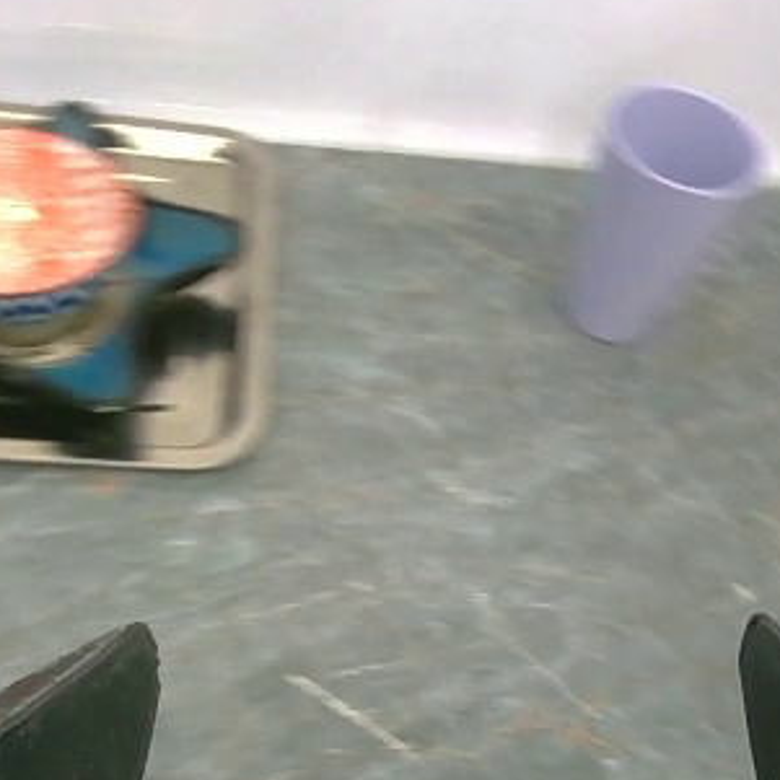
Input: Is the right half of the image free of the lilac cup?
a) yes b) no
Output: b
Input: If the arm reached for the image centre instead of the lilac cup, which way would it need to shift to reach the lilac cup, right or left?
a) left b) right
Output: b
